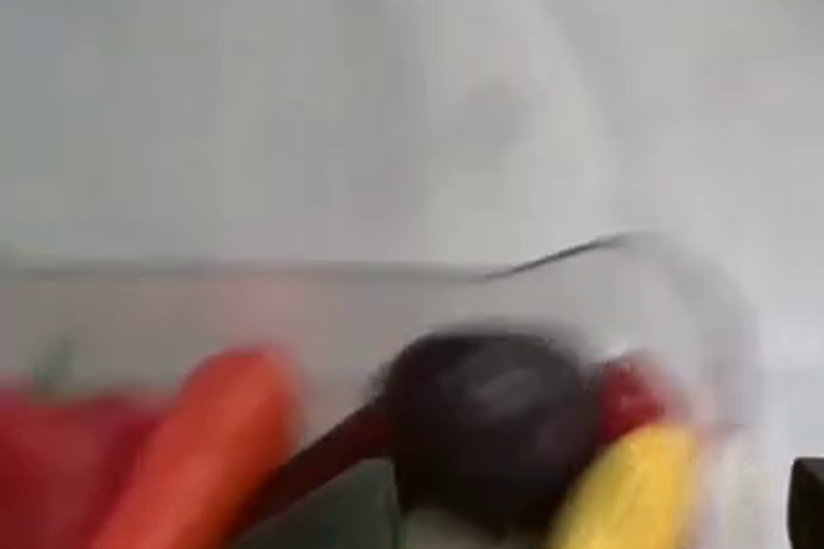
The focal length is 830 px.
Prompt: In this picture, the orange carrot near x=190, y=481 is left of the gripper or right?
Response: Left.

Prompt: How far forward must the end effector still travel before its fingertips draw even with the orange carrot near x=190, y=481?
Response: Around 10.6 cm.

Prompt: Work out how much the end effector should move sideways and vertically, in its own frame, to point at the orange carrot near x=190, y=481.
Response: 9.9 cm to the left, then 5.7 cm down.

